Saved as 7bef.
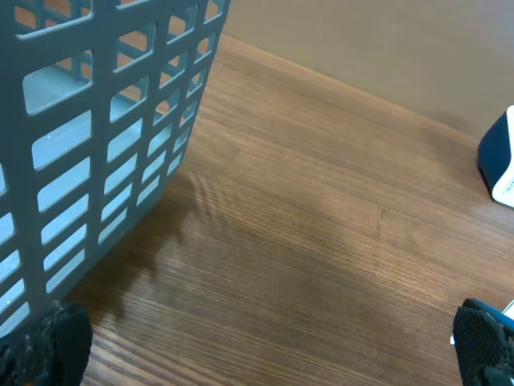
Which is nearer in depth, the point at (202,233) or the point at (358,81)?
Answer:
the point at (202,233)
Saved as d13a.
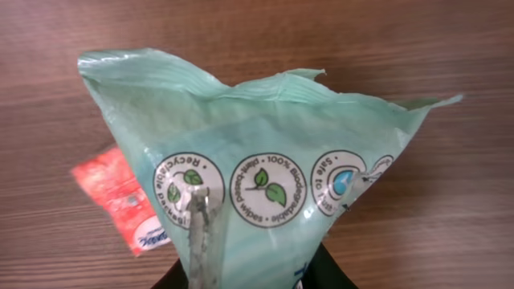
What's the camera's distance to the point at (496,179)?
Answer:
19 centimeters
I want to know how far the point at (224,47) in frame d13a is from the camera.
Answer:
16 centimeters
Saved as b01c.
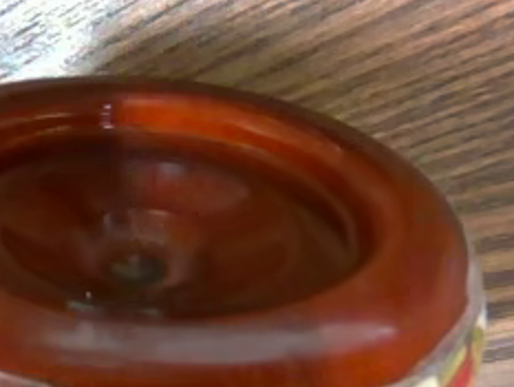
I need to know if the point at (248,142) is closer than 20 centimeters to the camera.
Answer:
yes
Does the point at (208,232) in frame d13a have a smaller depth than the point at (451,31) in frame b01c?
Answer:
yes
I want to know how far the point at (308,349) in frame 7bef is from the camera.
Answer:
24 centimeters
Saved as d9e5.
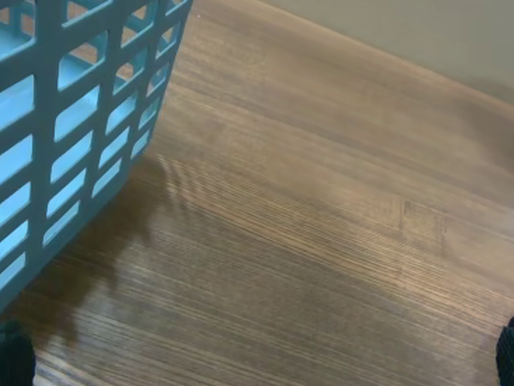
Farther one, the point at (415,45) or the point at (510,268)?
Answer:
the point at (415,45)
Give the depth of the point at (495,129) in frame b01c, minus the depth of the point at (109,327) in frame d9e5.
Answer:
-14 centimeters
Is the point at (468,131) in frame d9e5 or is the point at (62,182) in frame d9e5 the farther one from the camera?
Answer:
the point at (468,131) in frame d9e5
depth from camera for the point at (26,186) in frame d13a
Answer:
19 centimeters
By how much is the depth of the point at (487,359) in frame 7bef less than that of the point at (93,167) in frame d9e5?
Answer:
13 centimeters
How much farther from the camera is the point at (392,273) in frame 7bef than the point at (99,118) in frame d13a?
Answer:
14 centimeters
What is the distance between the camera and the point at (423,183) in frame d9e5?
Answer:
40 centimeters
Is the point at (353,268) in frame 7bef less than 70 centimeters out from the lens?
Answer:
yes
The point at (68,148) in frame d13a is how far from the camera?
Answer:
18 centimeters
